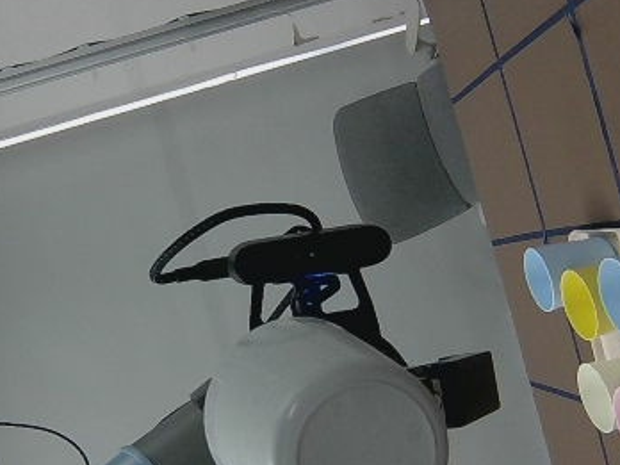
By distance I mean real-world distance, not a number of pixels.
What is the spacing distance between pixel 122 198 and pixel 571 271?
6.003 feet

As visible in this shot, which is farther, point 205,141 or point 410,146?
point 205,141

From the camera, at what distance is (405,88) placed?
7.563ft

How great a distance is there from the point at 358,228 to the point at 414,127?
1.798 meters

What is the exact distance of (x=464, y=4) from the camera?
123.9cm

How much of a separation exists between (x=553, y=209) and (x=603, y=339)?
0.588ft

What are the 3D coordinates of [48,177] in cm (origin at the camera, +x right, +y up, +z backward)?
(-79.8, 17.1, -249.6)

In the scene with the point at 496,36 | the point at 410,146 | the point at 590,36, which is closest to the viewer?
the point at 590,36

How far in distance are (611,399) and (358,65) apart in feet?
6.024

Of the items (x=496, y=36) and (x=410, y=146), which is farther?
(x=410, y=146)

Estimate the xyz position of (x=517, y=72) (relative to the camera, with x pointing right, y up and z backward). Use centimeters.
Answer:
(26.3, 20.3, -111.7)

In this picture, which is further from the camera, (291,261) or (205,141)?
(205,141)

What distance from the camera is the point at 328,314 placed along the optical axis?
0.471 m

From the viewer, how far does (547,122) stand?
106.9cm

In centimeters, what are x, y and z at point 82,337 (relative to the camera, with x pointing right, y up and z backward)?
(-69.9, -32.2, -248.7)

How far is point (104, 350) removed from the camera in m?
2.492

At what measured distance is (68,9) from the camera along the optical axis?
8.285ft

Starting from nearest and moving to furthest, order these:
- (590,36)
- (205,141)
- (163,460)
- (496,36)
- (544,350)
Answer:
(163,460) → (590,36) → (496,36) → (544,350) → (205,141)

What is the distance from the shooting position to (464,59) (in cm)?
129.9

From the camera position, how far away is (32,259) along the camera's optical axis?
2483 millimetres

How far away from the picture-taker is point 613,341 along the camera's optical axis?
1027mm

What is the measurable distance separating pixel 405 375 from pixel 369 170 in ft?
6.457

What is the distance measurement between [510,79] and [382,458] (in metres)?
0.947
